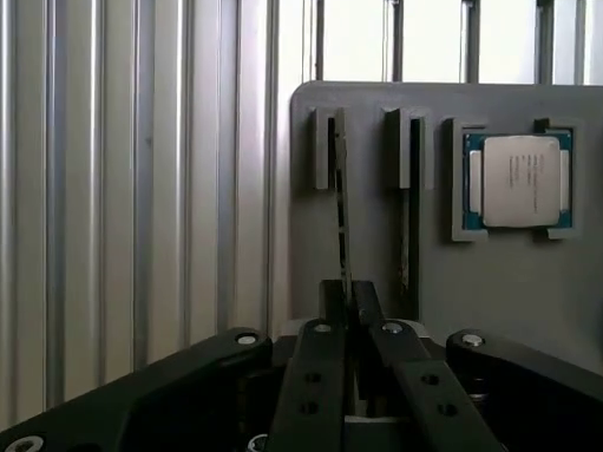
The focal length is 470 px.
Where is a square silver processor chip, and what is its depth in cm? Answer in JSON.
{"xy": [519, 163], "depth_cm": 21.3}
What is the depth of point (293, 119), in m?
0.22
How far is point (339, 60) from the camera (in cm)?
22.8
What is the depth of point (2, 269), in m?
0.22
